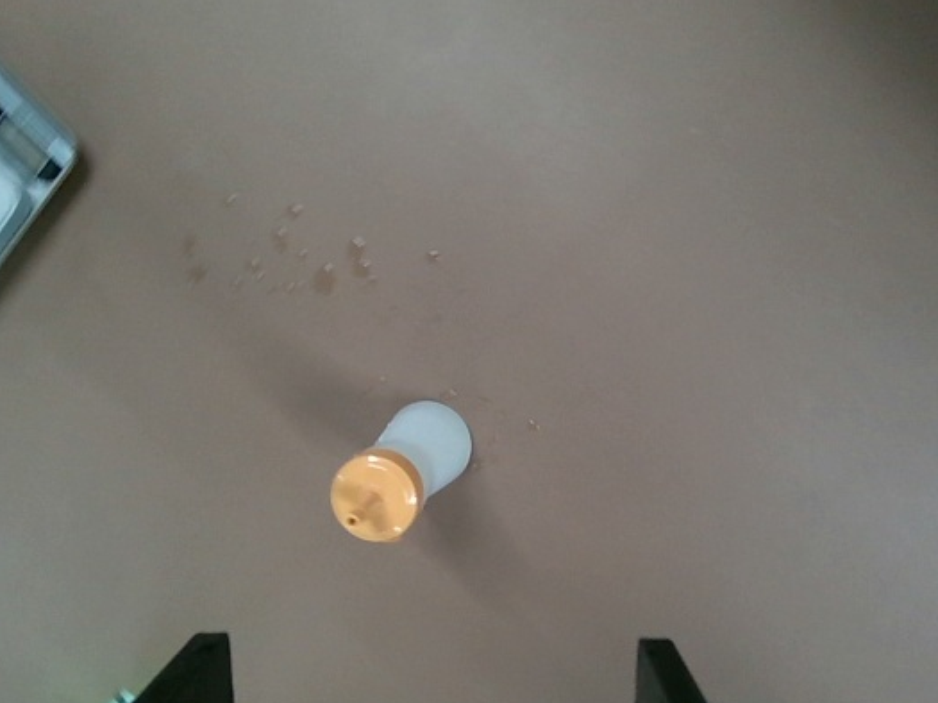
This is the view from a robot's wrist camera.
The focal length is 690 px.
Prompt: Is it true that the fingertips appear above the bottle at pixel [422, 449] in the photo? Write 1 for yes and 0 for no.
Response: 0

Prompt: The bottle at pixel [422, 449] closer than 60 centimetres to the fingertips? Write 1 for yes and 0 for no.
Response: 1

